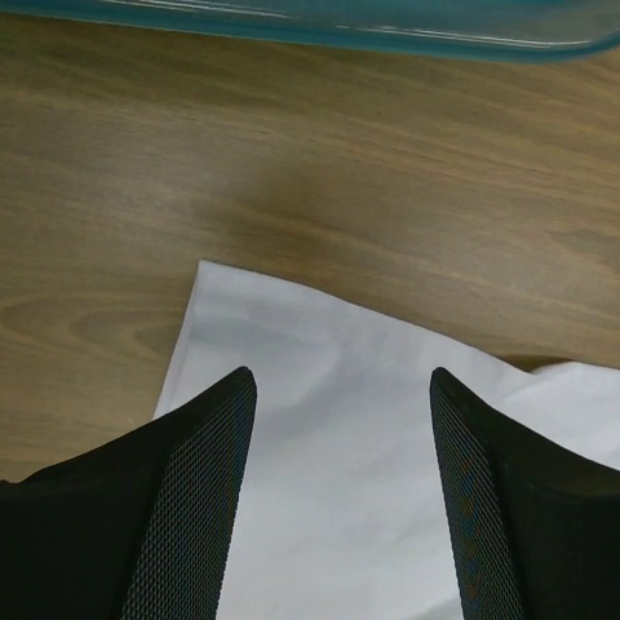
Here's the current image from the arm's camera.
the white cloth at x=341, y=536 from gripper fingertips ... 5 inches
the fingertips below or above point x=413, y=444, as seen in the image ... above
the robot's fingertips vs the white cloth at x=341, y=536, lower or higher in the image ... higher
